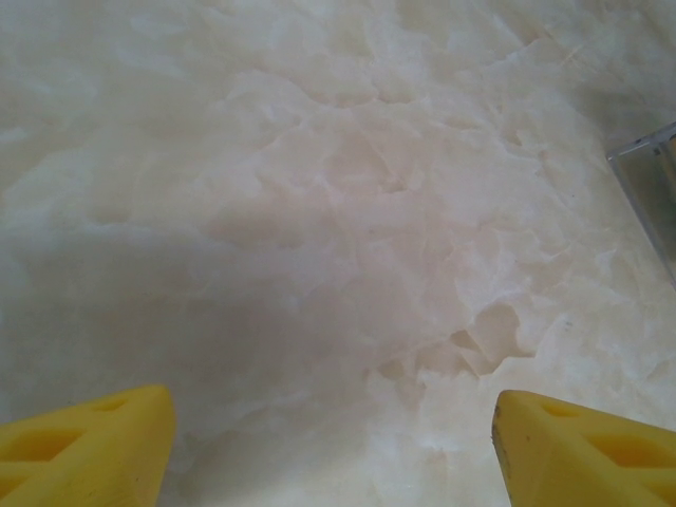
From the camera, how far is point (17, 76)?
0.13 metres

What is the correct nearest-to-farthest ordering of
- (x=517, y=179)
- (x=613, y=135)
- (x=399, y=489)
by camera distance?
(x=399, y=489) → (x=517, y=179) → (x=613, y=135)

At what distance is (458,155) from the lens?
0.20 meters

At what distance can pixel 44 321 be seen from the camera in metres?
0.12

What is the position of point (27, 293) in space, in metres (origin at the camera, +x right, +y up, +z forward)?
(-0.086, -0.010, 0.117)

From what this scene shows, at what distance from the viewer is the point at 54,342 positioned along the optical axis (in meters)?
0.12

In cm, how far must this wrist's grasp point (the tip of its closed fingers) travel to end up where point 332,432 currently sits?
5.3

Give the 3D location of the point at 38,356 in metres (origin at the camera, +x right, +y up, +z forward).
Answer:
(-0.081, -0.028, 0.114)

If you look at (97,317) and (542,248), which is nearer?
(97,317)

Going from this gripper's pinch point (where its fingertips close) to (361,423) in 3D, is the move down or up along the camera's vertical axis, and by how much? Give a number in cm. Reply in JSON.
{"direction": "down", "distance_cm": 2.4}

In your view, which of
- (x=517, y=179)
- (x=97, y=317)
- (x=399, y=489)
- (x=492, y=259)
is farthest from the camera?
(x=517, y=179)

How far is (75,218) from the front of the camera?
0.416 ft

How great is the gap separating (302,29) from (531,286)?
158 mm

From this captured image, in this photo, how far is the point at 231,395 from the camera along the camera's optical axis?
0.431 feet

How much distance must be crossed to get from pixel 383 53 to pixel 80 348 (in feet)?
0.58

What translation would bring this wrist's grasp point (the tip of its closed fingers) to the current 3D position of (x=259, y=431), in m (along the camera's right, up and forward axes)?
(-0.024, -0.021, 0.038)

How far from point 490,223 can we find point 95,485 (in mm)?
181

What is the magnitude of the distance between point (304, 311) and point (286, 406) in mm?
32

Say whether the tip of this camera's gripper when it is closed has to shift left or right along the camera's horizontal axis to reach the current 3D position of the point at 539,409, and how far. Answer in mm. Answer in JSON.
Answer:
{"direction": "right", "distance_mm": 39}

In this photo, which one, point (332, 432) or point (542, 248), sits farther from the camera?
point (542, 248)

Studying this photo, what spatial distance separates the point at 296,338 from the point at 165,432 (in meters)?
0.06

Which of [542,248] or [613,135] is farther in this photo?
[613,135]

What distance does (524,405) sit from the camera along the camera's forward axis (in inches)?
3.19

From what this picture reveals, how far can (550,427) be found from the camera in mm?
72

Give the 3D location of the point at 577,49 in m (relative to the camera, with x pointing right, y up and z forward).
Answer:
(0.163, 0.138, 0.272)

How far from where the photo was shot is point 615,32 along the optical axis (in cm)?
29.8

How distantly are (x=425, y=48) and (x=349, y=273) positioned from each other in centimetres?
13.1
